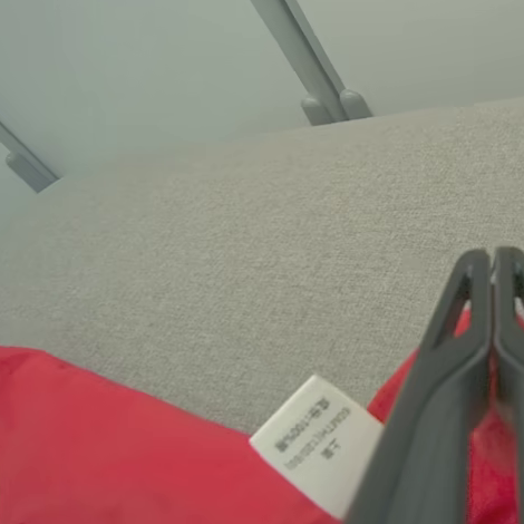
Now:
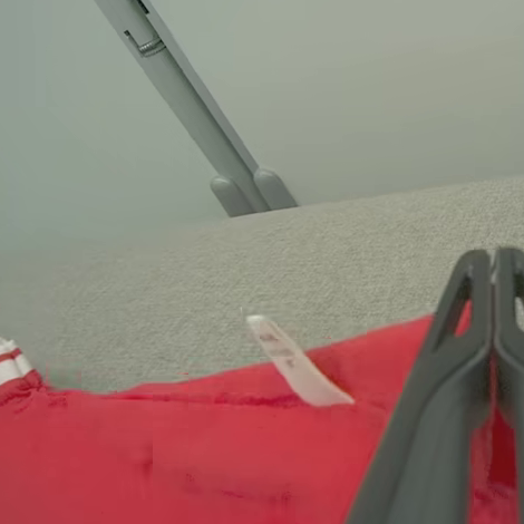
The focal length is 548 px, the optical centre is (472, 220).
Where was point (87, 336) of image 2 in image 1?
[245, 202]
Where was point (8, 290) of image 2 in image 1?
[160, 175]
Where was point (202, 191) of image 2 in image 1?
[292, 107]
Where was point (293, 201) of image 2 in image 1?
[375, 120]
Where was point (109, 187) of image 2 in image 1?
[210, 104]
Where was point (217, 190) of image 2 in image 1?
[306, 107]
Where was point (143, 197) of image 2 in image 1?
[239, 114]
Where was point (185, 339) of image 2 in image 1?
[330, 201]
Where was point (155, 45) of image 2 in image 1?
out of view
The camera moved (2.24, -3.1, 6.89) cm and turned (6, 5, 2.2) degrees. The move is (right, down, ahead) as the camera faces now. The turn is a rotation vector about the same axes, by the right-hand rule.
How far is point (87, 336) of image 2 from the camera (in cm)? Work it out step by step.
Match in image 1: (245, 202)
Lens distortion: too large to triangulate
Depth ≈ 30.3 cm
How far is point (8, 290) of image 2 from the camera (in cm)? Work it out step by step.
Match in image 1: (160, 175)
Lens distortion: too large to triangulate
Depth ≈ 40.5 cm
